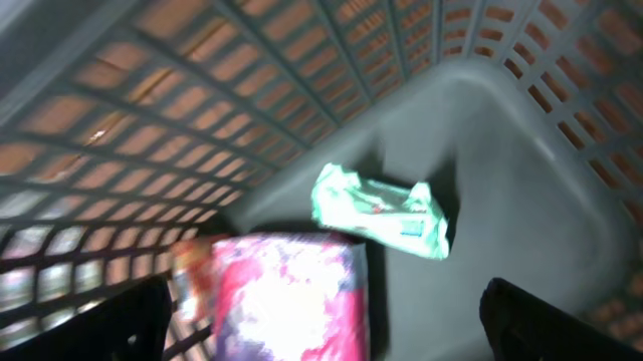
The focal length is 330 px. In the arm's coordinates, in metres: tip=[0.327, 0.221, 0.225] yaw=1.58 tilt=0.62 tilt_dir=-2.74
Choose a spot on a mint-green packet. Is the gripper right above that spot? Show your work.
Mint-green packet: pixel (378, 211)
Spot straight below the gripper: (383, 242)
Gap right in the image: about -0.001 m
Gap up in the image: about 0.028 m
Image right, in the arm's axes = (cos(yaw), sin(yaw)) = (cos(1.58), sin(1.58)) = (-0.009, 1.000)
Image up, in the arm's axes = (-sin(yaw), cos(yaw)) = (-1.000, -0.009)
Move = gap right * image right + gap up * image up = -0.001 * (-0.009, 1.000) + 0.028 * (-1.000, -0.009) = (-0.028, -0.001) m
New position = tip + move = (0.327, 0.221) + (-0.028, -0.001) = (0.299, 0.220) m
Length of the move = sqrt((-0.028)^2 + (-0.001)^2) = 0.028 m
Lined up (within 0.02 m)? 0.028 >= 0.02, so no
